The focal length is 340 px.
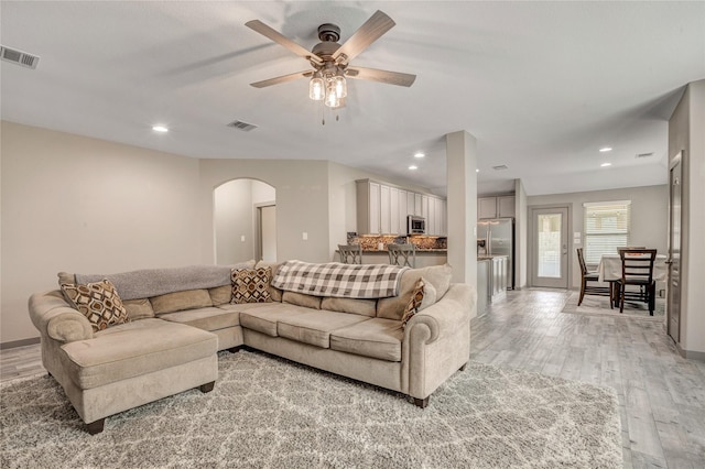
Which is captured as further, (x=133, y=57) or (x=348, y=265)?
(x=348, y=265)

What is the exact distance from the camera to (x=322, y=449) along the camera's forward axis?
1862 mm

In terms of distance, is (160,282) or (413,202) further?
(413,202)

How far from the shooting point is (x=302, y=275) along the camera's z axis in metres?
3.78

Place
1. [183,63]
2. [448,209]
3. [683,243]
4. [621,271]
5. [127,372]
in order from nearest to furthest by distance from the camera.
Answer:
1. [127,372]
2. [183,63]
3. [683,243]
4. [448,209]
5. [621,271]

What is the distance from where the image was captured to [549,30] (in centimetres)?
224

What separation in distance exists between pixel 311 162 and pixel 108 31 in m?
3.65

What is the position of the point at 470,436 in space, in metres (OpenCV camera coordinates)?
(0.68, 1.17, 1.97)

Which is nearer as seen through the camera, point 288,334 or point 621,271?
point 288,334

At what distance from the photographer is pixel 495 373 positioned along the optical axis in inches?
113

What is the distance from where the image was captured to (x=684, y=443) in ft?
6.30

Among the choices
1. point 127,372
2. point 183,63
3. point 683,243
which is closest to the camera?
point 127,372

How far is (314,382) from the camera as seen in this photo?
8.86 ft

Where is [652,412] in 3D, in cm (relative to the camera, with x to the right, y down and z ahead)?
(198, 117, 225)

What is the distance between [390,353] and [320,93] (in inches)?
73.5

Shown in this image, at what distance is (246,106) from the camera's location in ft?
11.5

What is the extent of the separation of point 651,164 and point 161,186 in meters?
8.57

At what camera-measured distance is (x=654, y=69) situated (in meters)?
2.79

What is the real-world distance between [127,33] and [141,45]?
5.6 inches

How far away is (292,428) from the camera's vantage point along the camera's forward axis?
2.06 metres

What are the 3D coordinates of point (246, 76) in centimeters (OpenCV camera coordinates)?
(-90, -133, 288)

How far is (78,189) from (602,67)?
5.70 m

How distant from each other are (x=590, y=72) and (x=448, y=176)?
72.1 inches
